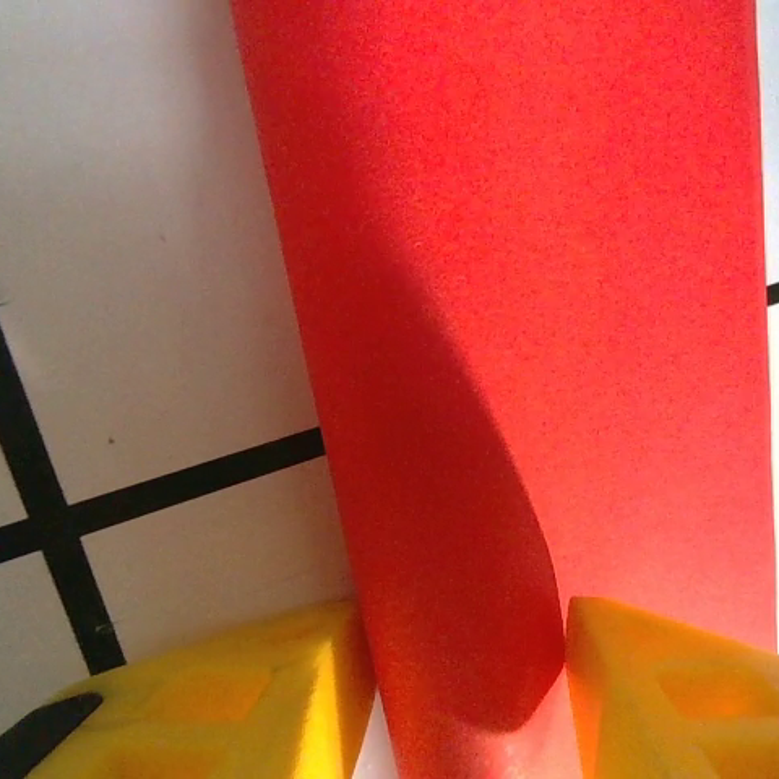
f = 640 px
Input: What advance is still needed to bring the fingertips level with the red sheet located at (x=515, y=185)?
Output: 0.02 metres.
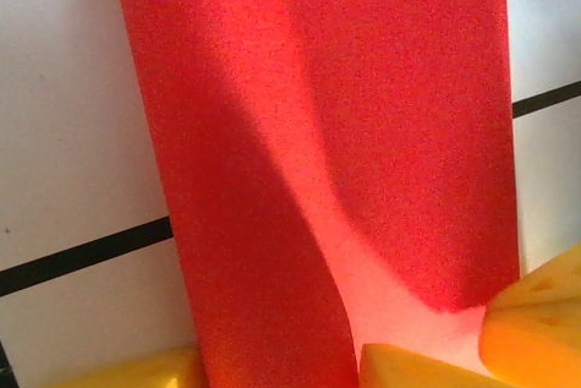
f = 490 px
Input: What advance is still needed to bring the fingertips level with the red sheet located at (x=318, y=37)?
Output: 0.02 metres.
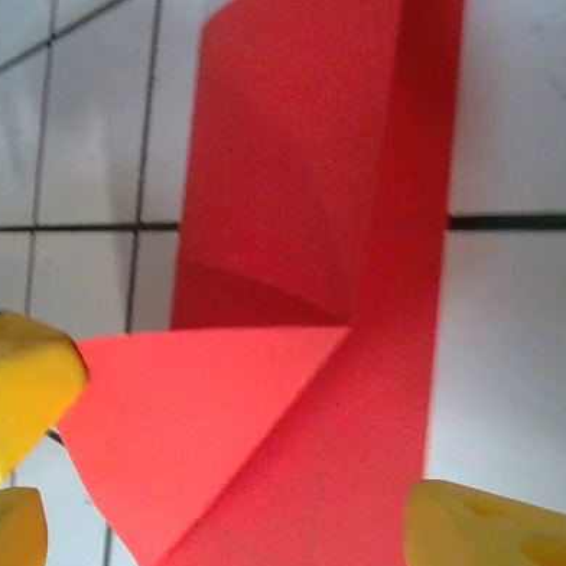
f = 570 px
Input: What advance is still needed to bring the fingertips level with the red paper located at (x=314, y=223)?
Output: 0.09 metres.
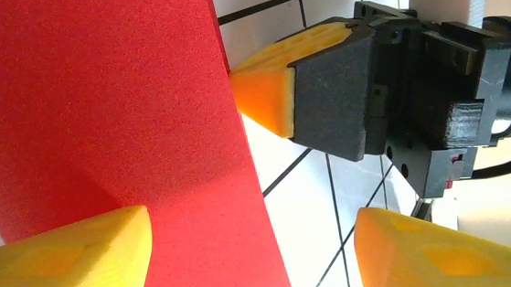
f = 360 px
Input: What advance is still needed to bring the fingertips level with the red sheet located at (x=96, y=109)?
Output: 0.04 metres.
